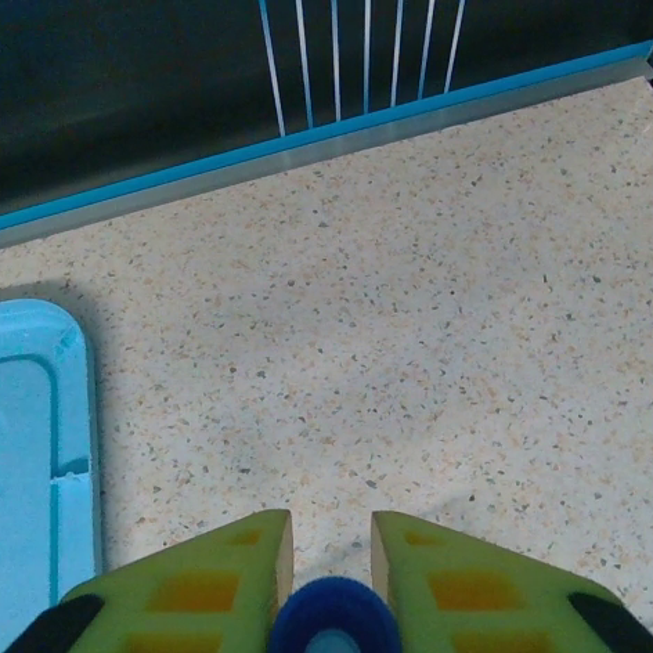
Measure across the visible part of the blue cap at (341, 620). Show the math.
True size ~ 1.4 cm
Edge pixels: (276, 620), (394, 620)
Size in the image = 394 - 276 = 118 px
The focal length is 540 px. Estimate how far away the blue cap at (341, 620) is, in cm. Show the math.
Distance from the camera = focal length * true size / size in the image = 540 * 1.4 / 118 = 6.4 cm
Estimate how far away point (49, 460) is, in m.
0.246
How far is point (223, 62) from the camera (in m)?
0.285
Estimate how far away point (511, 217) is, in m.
0.294
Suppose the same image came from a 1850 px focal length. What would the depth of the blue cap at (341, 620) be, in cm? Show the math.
Distance from the camera = focal length * true size / size in the image = 1850 * 1.4 / 118 = 21.9 cm
